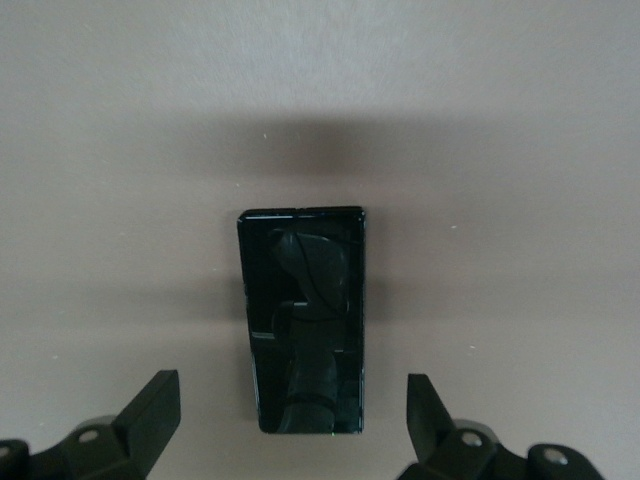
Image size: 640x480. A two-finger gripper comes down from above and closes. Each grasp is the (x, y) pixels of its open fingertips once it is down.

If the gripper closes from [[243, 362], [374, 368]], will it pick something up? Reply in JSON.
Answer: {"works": true}

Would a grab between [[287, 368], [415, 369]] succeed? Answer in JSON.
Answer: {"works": false, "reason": "finger_hits_object"}

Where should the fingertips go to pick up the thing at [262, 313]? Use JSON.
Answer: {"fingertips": [[236, 328], [376, 324]]}

